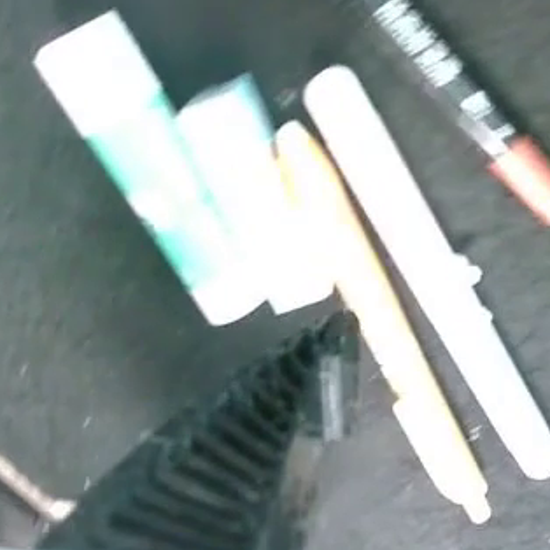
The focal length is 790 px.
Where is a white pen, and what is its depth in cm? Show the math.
Pixel: (428, 267)
Edge pixels: (411, 289), (463, 257)
Size in pixels = √((463 - 411)² + (289 - 257)²) = 61 px
Real size ≈ 1.8 cm
Depth = focal length · real size / size in pixels = 790 · 1.8 / 61 = 23.3 cm
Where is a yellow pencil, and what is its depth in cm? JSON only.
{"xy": [377, 331], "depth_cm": 23.1}
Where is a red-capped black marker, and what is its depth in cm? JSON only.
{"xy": [377, 14], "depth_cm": 19.0}
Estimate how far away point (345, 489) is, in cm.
26.3
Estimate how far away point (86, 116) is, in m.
0.198
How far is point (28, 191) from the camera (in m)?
0.220
